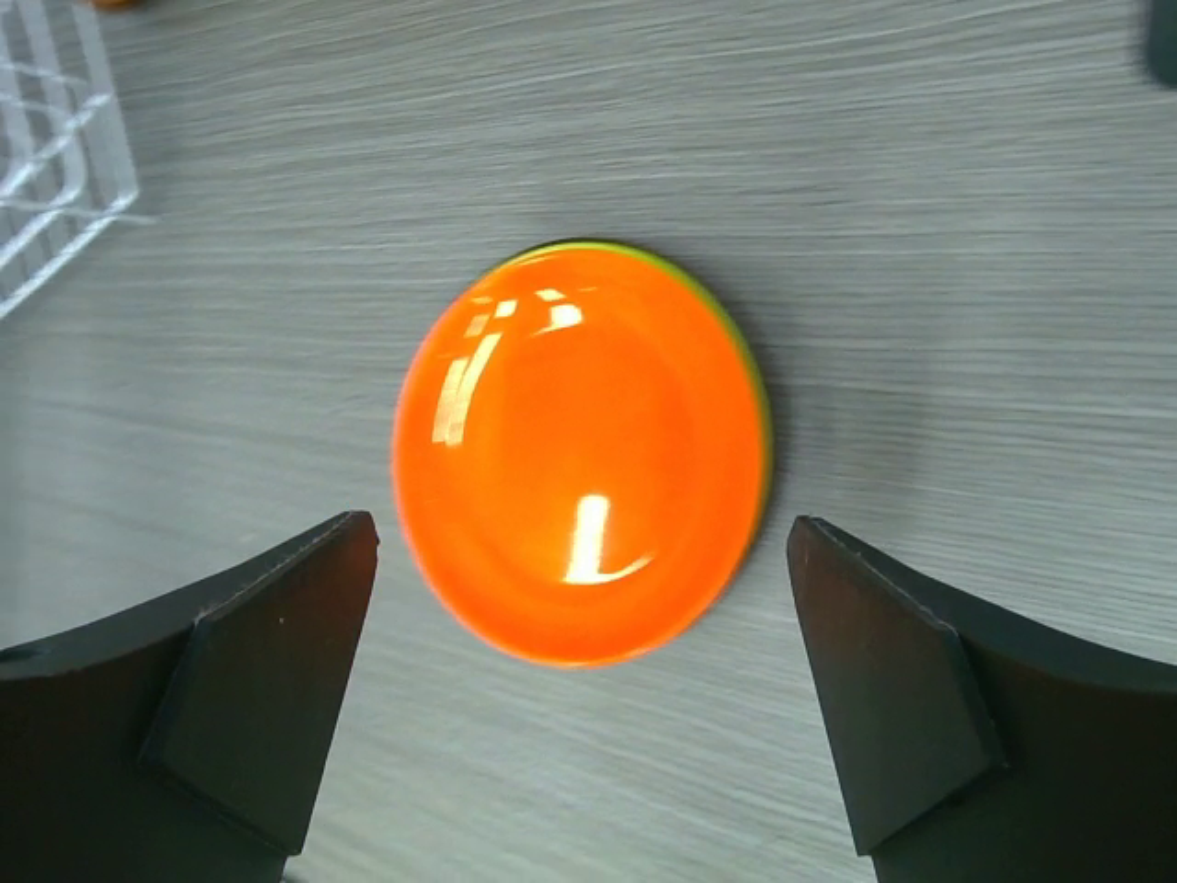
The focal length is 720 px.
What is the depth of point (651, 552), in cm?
26.1
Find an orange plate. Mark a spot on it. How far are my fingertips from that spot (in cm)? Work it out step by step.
Where the fingertips would meet: at (577, 527), depth ≈ 14.9 cm
Orange plate: at (582, 440), depth ≈ 27.7 cm
Forward = object depth - fingertip depth = 27.7 - 14.9 = 12.8 cm
Right of the fingertips ≈ -0.1 cm
Down from the fingertips ≈ -1.8 cm
Total distance = √(forward² + right² + down²) = √(12.8² + (-0.1)² + (-1.8)²) = 12.9 cm
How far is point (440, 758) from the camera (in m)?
0.332
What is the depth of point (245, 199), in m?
0.382
